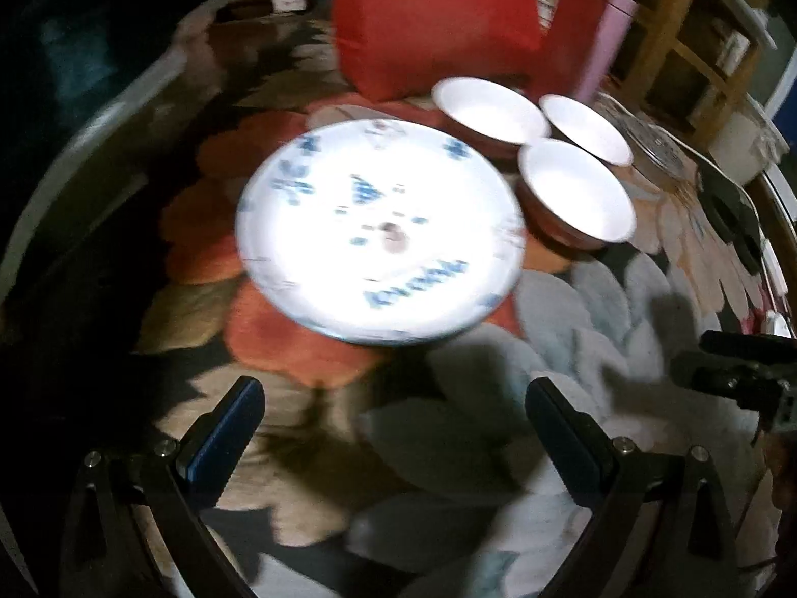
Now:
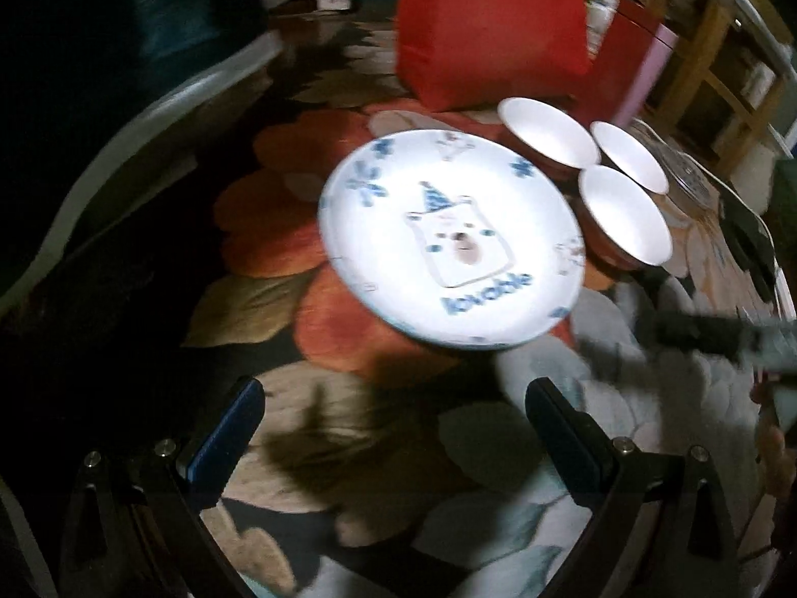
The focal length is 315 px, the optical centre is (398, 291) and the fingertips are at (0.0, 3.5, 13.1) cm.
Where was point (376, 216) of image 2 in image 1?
[301, 214]
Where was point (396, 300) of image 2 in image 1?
[316, 297]
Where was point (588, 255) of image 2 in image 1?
[536, 235]
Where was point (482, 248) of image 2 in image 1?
[410, 237]
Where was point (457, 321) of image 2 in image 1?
[380, 315]
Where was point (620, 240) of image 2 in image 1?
[568, 217]
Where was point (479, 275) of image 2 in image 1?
[407, 265]
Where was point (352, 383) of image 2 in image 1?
[279, 383]
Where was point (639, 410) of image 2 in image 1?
[605, 402]
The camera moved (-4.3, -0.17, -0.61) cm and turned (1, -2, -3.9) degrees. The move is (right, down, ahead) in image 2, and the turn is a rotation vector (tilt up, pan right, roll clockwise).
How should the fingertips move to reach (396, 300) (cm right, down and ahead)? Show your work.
In image 1: (316, 297)
Lens distortion: small
With the camera's turn undone = (316, 297) rotated by (-1, 2, 3.9) degrees = (327, 297)
Shift in x = 327 − 396 = -69 px
Pixels from centre = 327 − 398 = -71 px
Depth = (focal length × move right − pixels from centre × move ahead) ÷ shift = (315 × (-4.3) − (-71) × (-0.61)) ÷ (-69) = (-1354.5 − 43.31) ÷ (-69) = -1397.81 ÷ (-69) = 20.3 cm
Right of the camera = (x − centre x) × depth ÷ focal length = (396 − 398) × 20.3 ÷ 315 = -0.1 cm
Down from the camera = (y − centre y) × depth ÷ focal length = (300 − 291) × 20.3 ÷ 315 = 0.6 cm
From the fingertips = (right, down, depth) − fingertips = (-0.1, 0.6, 20.3) − (0.0, 3.5, 13.1) = (-0.1, -2.9, 7.2) cm
Between the fingers? no
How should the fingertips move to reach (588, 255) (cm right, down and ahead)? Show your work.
In image 1: (536, 235)
Lens distortion: too large to triangulate
Estimated depth ≈ 25.0 cm
Right of the camera ≈ 17.4 cm
Down from the camera ≈ -3.3 cm
From the fingertips = (right, down, depth) − fingertips = (17.4, -3.3, 25.0) − (0.0, 3.5, 13.1) = (17.4, -6.8, 11.9) cm
Between the fingers? no
